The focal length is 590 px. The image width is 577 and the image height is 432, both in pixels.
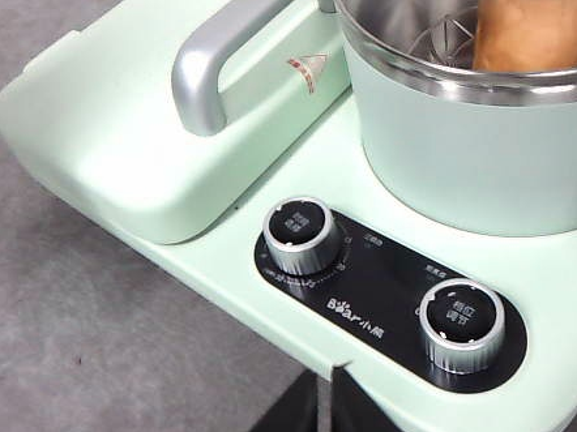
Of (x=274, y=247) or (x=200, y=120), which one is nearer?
(x=274, y=247)

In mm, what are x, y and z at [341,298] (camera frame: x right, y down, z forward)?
(24, 37, 264)

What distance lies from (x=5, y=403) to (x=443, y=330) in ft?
0.825

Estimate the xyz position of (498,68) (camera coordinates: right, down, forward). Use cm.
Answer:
(8.9, -6.2, 24.9)

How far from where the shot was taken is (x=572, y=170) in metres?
0.227

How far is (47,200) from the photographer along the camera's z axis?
43.5cm

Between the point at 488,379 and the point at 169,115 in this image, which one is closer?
the point at 488,379

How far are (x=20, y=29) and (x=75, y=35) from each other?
24.7 cm

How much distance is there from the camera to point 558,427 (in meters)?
0.213

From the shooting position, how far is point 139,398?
1.042 feet

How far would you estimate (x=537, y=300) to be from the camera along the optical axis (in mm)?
242

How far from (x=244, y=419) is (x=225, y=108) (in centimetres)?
15.9

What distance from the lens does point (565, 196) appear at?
23.9 cm

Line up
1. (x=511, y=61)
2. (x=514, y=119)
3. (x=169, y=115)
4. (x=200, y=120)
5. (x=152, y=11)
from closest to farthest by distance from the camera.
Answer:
1. (x=514, y=119)
2. (x=511, y=61)
3. (x=200, y=120)
4. (x=169, y=115)
5. (x=152, y=11)

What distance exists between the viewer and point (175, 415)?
307mm

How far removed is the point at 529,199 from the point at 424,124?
0.056m

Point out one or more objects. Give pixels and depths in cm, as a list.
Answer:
- potato (542,13): 23.1 cm
- black panel (383,303): 25.8 cm

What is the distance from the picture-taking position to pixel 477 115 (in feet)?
0.708
